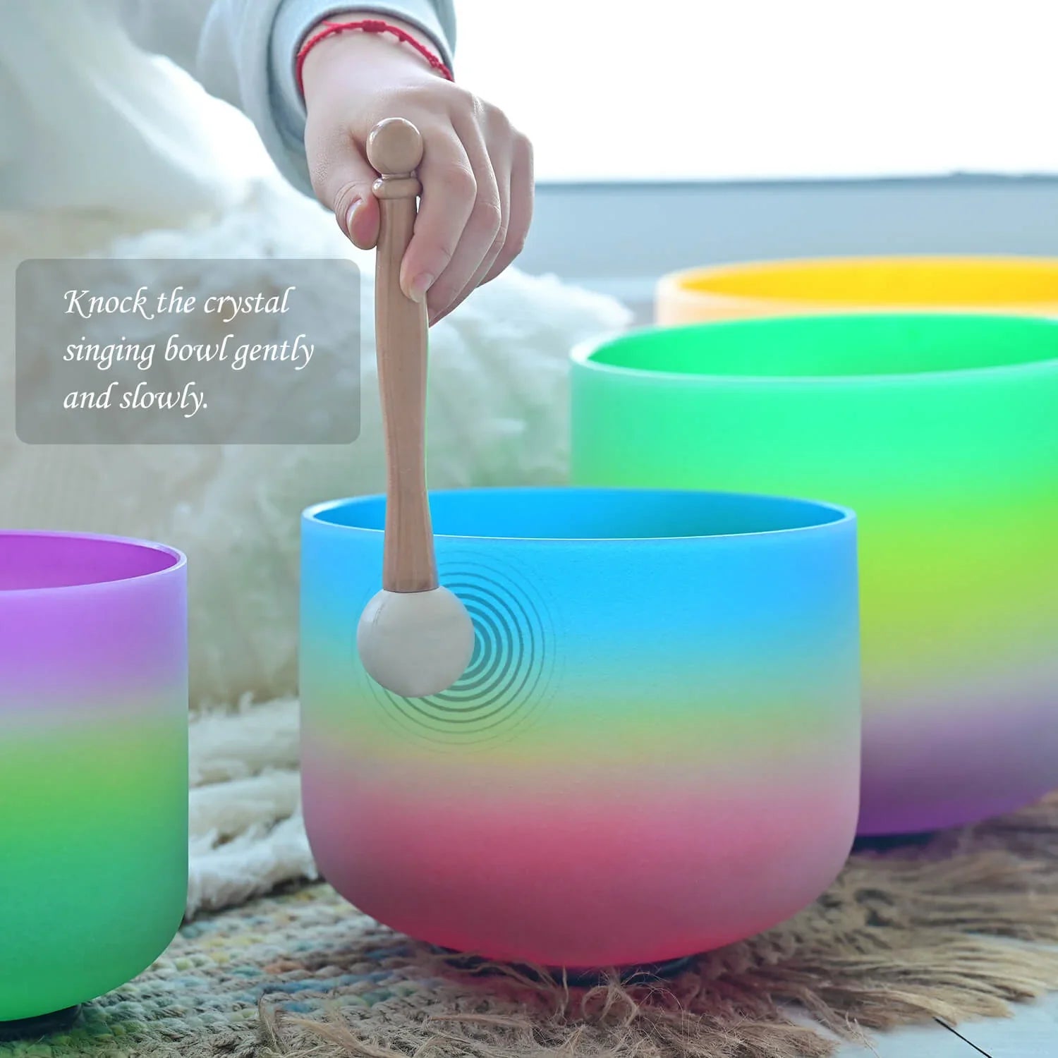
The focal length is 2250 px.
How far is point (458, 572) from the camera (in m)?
0.804
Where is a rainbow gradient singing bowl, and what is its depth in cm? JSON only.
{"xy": [592, 721], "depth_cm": 79.4}
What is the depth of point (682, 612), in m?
0.799
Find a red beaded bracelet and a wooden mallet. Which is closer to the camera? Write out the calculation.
Red beaded bracelet: pixel (367, 29), depth ≈ 92.5 cm
Wooden mallet: pixel (412, 592), depth ≈ 76.4 cm
Compare the depths: 76.4 < 92.5
Answer: wooden mallet
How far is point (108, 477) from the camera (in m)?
1.136
